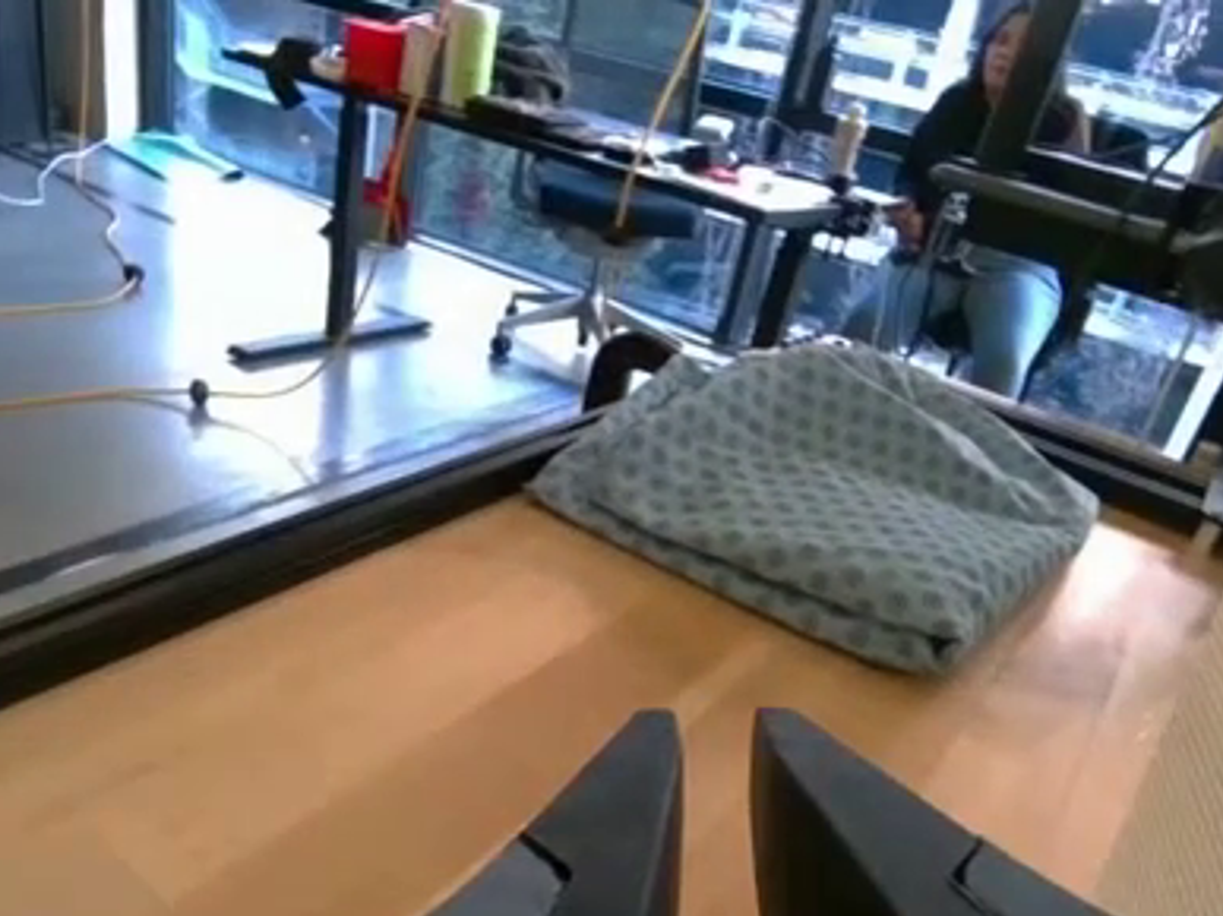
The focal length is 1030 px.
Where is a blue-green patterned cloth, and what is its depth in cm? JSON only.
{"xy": [832, 506], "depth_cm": 49.9}
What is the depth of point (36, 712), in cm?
31.8
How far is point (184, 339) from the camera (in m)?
2.894
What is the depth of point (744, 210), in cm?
194.6
